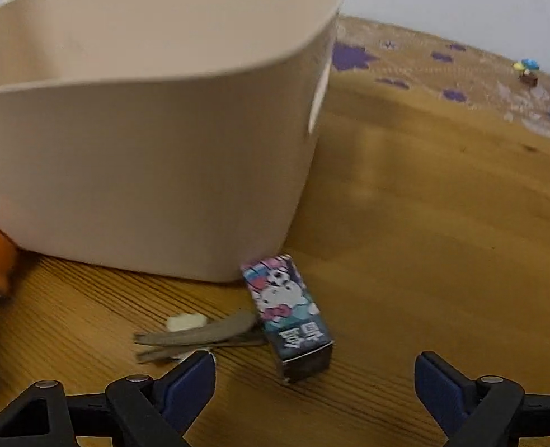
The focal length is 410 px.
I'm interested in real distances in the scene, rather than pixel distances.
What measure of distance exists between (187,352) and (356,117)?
0.753 ft

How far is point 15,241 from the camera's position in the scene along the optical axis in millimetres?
207

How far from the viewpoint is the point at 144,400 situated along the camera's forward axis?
0.08m

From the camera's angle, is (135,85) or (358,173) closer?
(135,85)

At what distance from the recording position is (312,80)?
0.514 feet

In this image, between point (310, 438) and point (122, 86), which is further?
point (310, 438)

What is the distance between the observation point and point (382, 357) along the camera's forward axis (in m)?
0.18

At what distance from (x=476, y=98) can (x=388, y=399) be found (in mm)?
317

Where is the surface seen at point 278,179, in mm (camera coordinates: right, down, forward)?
(1, -18, 167)

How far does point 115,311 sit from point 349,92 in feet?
0.88

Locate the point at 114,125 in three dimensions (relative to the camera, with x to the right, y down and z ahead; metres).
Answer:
(-0.054, -0.033, 0.131)

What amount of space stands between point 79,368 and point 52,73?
0.967 feet

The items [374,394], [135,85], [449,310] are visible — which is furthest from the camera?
[449,310]

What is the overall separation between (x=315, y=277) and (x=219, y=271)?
0.05 m

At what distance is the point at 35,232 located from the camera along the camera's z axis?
0.19m

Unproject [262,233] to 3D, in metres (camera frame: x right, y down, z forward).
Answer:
(-0.005, 0.004, 0.181)

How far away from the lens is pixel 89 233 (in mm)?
184

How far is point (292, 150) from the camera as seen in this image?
0.17m

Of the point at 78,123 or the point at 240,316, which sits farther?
the point at 240,316

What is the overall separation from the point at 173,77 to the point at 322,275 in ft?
0.43

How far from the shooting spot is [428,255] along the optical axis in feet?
0.73

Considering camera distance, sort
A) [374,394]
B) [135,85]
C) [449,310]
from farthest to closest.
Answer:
[449,310]
[374,394]
[135,85]

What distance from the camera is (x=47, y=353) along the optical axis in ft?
0.60
